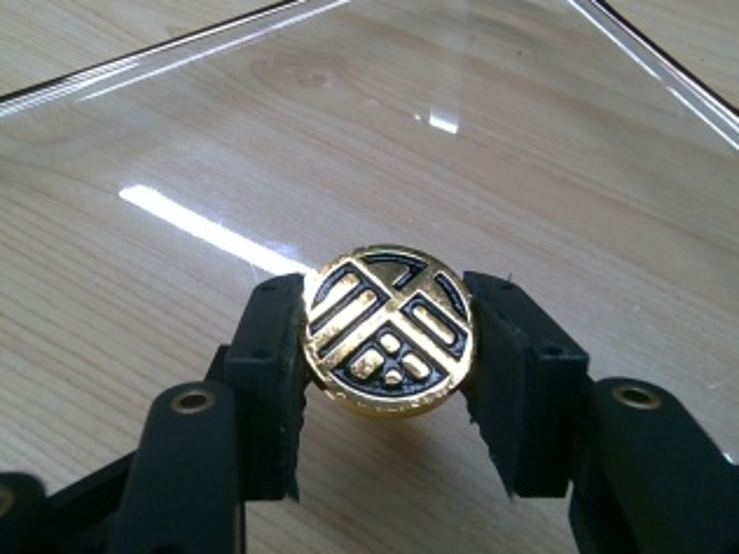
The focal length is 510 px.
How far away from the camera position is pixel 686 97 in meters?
0.187

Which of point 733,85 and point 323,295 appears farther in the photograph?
point 733,85

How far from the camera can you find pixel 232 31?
7.42 inches

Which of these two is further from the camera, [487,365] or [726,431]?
[726,431]

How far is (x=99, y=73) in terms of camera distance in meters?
0.176

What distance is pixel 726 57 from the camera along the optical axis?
0.646 feet

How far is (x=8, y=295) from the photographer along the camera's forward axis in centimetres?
13.6

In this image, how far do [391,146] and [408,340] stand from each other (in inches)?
3.80

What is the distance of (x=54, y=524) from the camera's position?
0.182ft

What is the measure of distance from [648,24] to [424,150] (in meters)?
0.112

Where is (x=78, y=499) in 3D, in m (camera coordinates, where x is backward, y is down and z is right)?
(-0.059, 0.027, -0.035)

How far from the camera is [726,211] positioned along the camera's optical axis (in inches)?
6.49

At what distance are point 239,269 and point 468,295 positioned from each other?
3.00 inches

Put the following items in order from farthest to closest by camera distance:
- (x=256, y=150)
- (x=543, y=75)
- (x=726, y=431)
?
(x=543, y=75) → (x=256, y=150) → (x=726, y=431)

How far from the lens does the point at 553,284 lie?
5.88 inches

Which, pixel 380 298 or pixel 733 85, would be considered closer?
pixel 380 298

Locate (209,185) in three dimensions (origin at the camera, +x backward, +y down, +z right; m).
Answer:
(-0.157, -0.029, -0.051)

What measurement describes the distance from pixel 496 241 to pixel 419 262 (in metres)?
0.067

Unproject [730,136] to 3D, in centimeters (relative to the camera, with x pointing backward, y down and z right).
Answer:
(-17.9, -4.8, 12.2)

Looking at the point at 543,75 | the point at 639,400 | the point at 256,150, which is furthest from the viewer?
the point at 543,75

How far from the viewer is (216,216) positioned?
0.499 ft

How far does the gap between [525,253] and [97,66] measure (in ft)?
0.532

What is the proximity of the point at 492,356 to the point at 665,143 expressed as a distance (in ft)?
0.435
